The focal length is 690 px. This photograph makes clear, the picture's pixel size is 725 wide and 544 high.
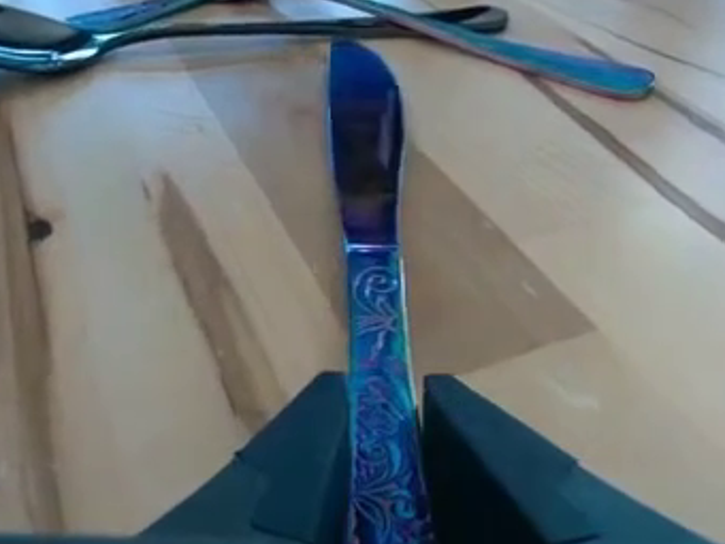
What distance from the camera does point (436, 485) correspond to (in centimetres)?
9.2

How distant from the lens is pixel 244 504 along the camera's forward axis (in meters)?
0.064

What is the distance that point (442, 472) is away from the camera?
0.088 meters

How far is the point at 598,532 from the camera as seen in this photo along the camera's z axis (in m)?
0.061

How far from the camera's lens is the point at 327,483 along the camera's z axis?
7.0 cm

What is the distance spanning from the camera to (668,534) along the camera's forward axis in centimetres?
6.1
